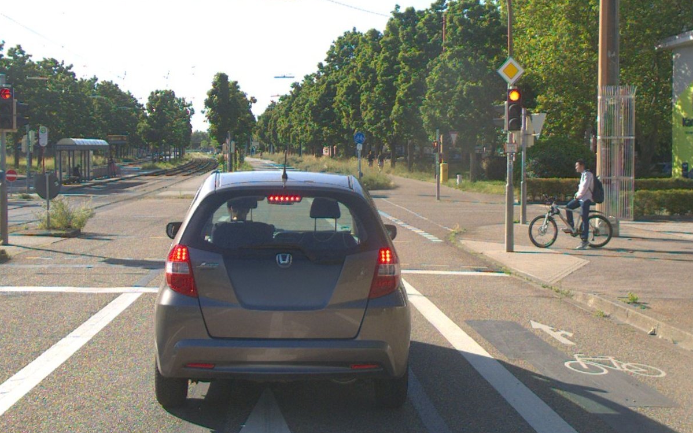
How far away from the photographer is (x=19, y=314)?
9.85 m

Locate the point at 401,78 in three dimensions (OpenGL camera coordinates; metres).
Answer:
(3.96, 9.44, -67.11)

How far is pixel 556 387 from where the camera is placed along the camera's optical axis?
275 inches

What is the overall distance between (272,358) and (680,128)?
51343 mm

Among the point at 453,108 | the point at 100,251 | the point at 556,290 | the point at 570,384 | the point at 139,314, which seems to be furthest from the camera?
the point at 453,108

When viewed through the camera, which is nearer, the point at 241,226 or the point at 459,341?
the point at 241,226

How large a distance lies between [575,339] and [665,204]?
80.5ft

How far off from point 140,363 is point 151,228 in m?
17.4

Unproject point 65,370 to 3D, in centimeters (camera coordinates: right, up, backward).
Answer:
(-215, -113, -715)

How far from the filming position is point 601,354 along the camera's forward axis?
8463 millimetres

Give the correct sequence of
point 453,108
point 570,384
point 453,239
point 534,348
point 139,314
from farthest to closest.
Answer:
point 453,108 → point 453,239 → point 139,314 → point 534,348 → point 570,384

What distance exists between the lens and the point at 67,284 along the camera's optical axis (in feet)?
41.2

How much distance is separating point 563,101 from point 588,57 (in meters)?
3.07

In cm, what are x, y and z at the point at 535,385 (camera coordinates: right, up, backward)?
(140, -120, -708)

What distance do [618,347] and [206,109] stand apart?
5952cm

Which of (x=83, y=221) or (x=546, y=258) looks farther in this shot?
(x=83, y=221)

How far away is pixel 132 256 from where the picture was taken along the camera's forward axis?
16636 mm

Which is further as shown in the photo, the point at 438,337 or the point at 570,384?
the point at 438,337

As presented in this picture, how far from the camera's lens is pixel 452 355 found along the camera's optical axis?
818cm

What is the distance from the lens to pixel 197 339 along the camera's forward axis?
571 cm

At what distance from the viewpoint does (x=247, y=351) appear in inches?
223

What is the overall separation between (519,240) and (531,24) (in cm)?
4101

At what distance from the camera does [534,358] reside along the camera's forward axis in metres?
8.06
